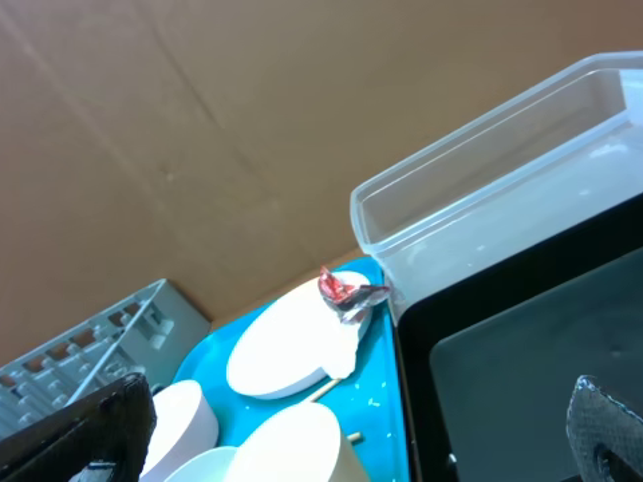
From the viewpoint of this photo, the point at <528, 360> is 30.0 centimeters away.
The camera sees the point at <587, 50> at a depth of 51.0 centimeters.
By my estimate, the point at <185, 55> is 54.4 centimeters from the camera.
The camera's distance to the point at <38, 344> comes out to 77.8 centimeters.
